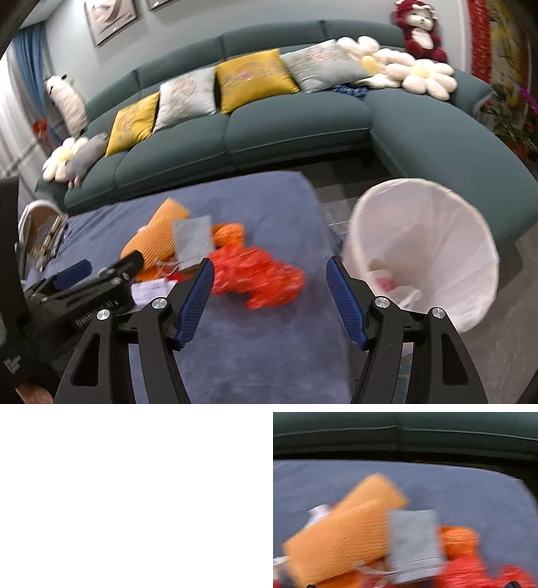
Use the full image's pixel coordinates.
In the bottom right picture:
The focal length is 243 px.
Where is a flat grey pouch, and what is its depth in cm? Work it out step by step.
Location: (414, 545)
Endpoints: (407, 509), (419, 581)
Size in the image = √((419 − 407)² + (581 − 509)²) = 73 px
True size ≈ 9.6 cm
Depth = focal length × true size / size in the image = 243 × 9.6 / 73 = 32.0 cm
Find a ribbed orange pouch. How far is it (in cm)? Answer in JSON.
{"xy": [339, 537], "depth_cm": 27.1}
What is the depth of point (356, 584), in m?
0.273
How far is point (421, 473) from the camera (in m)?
0.457
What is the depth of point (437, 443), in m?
0.896
